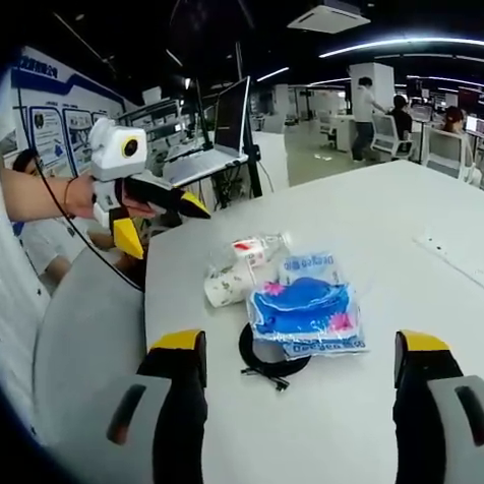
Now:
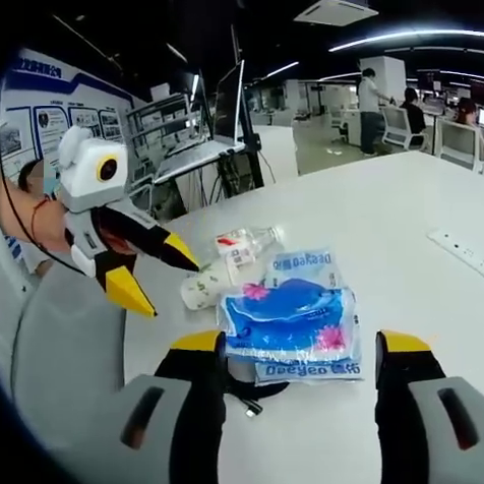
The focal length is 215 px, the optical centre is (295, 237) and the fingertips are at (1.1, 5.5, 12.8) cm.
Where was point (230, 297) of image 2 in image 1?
[258, 292]
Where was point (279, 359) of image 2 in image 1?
[301, 340]
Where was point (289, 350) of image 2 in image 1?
[309, 332]
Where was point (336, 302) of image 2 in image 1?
[343, 293]
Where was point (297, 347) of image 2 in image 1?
[316, 329]
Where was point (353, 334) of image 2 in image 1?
[358, 319]
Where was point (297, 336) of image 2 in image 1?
[315, 320]
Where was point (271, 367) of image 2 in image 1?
[297, 346]
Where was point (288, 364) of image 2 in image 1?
[309, 343]
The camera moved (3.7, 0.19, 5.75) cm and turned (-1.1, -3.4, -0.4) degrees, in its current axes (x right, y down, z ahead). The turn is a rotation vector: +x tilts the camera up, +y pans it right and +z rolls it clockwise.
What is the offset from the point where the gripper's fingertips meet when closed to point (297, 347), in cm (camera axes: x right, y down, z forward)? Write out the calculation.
Match in image 1: (316, 329)
Lens distortion: noticeable, but triangulation still works here
Without the rotation = (316, 329) rotated by (1.1, 3.4, 0.4) degrees = (328, 325)
Disparity in x = 328 - 297 = 31 px
Pixels from centre = 328 - 295 = 33 px
Depth = (focal length × move right - pixels from centre × move ahead) / disparity = (215 × 3.7 - 33 × 5.75) / 31 = (795.5 - 189.75) / 31 = 605.75 / 31 = 19.5 cm
Right of the camera ≈ 0.2 cm
Down from the camera ≈ 11.0 cm
From the fingertips = (right, down, depth) - fingertips = (0.2, 11.0, 19.5) - (1.1, 5.5, 12.8) = (-0.9, 5.5, 6.7) cm
If I closed now, would that point be between the fingertips? no
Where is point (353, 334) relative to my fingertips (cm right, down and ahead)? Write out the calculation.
Match in image 1: (358, 319)
Lens distortion: noticeable, but triangulation still works here
Without the rotation = (358, 319) rotated by (1.1, 3.4, 0.4) degrees = (371, 316)
Disparity in x = 371 - 353 = 18 px
Pixels from centre = 371 - 295 = 76 px
Depth = (focal length × move right - pixels from centre × move ahead) / disparity = (215 × 3.7 - 76 × 5.75) / 18 = (795.5 - 437) / 18 = 358.5 / 18 = 19.9 cm
Right of the camera ≈ 6.0 cm
Down from the camera ≈ 10.0 cm
From the fingertips = (right, down, depth) - fingertips = (6.0, 10.0, 19.9) - (1.1, 5.5, 12.8) = (4.9, 4.5, 7.1) cm
If I closed now, would that point be between the fingertips? no
